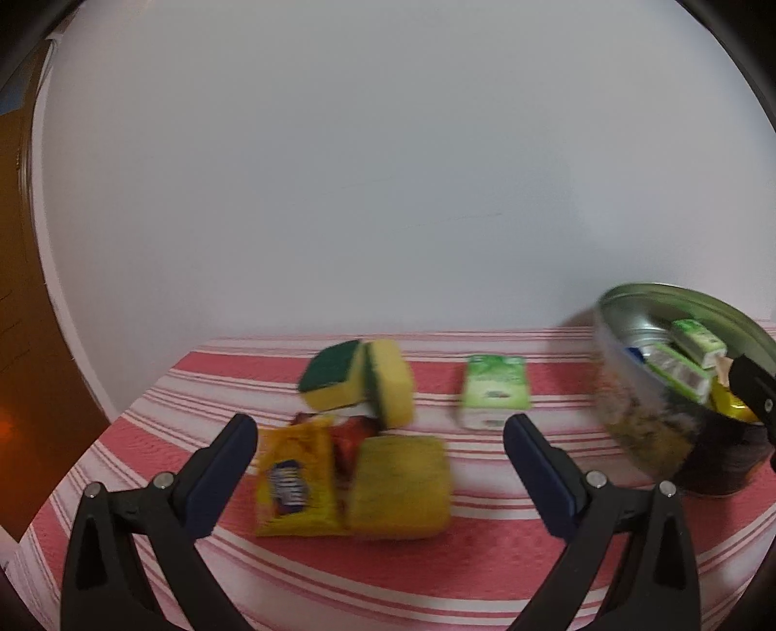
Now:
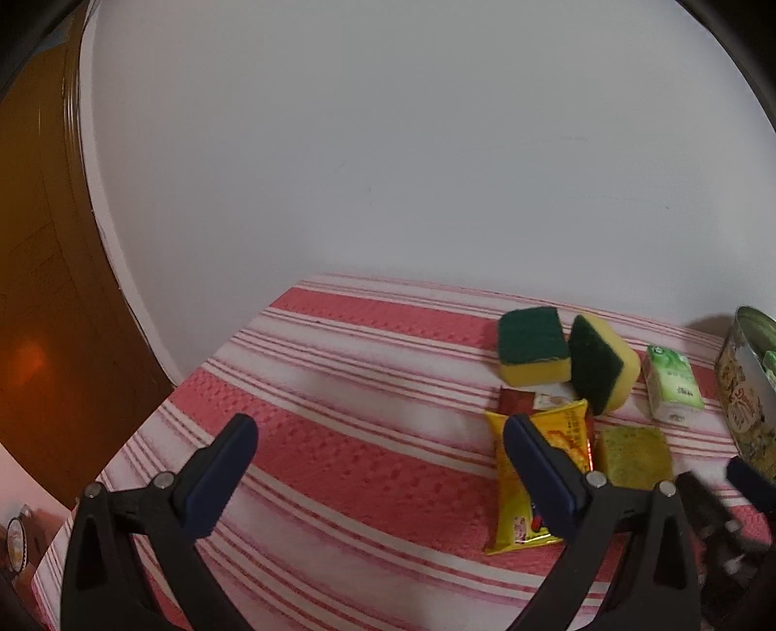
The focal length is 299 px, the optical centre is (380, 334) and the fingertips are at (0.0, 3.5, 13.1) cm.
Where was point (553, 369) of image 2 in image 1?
[337, 392]
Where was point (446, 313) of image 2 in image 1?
[284, 358]
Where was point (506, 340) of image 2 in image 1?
[305, 374]
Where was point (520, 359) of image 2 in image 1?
[308, 388]
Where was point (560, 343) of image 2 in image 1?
[342, 370]
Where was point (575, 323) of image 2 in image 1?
[362, 350]
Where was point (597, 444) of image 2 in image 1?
[347, 453]
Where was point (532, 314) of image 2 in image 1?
[337, 348]
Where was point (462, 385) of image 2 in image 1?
[278, 414]
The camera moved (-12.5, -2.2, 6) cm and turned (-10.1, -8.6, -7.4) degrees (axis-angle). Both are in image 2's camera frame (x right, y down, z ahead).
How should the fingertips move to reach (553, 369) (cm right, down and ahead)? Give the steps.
In image 1: (337, 392)
Lens distortion: too large to triangulate
Estimated depth ≈ 18.7 cm
Right of the camera ≈ 12.4 cm
Down from the camera ≈ 2.5 cm
From the fingertips = (right, down, depth) - fingertips = (12.4, 2.5, 18.7) - (0.0, 3.5, 13.1) = (12.4, -1.0, 5.6) cm
Between the fingers? no
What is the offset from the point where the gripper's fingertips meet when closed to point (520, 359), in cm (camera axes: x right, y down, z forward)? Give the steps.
In image 1: (308, 388)
Lens distortion: too large to triangulate
Estimated depth ≈ 19.6 cm
Right of the camera ≈ 10.0 cm
Down from the camera ≈ 1.8 cm
From the fingertips = (right, down, depth) - fingertips = (10.0, 1.8, 19.6) - (0.0, 3.5, 13.1) = (10.0, -1.7, 6.5) cm
Between the fingers? no
